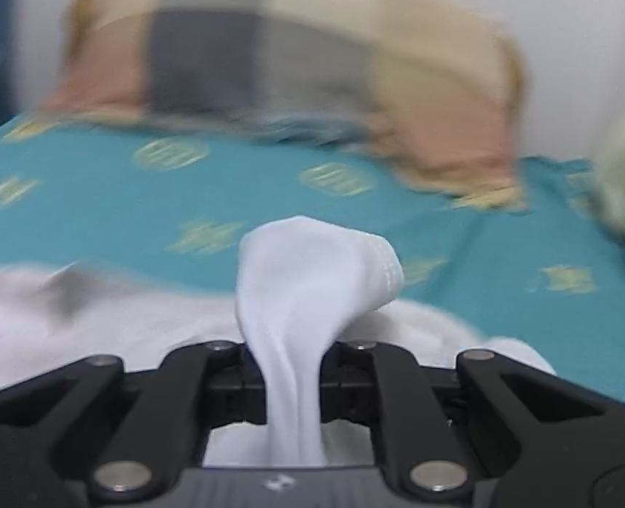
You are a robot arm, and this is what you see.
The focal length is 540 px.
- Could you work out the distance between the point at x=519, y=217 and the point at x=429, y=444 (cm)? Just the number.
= 63.0
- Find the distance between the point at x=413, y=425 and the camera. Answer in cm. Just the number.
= 7.2
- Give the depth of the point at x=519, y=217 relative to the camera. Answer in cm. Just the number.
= 64.4
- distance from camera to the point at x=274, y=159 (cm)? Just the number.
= 64.4
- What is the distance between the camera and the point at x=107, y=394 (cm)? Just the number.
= 8.2
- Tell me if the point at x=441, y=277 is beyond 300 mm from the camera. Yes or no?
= yes
